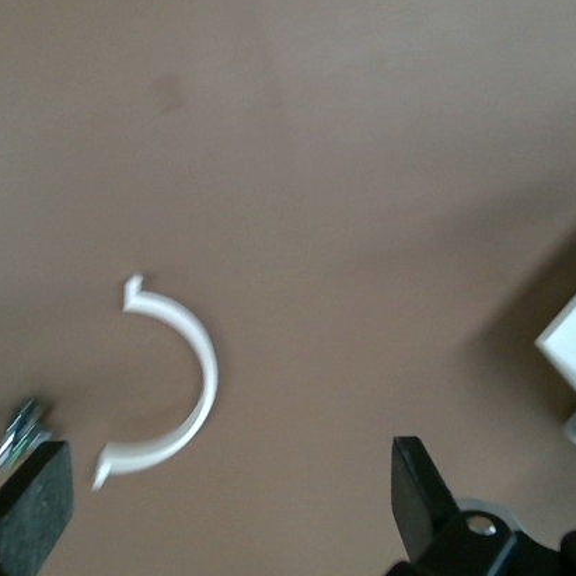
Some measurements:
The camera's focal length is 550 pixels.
Tell me whether the hand should shift up or down, as the wrist camera sees it, to point at the white curved strip near (119,457).
A. down
B. up

A. down

Camera view: the white curved strip near (119,457) left or right of the gripper?
A. right
B. left

B. left

From the fingertips, how far forward (along the gripper axis) is the white curved strip near (119,457)?
A. 181mm
B. 332mm

B. 332mm

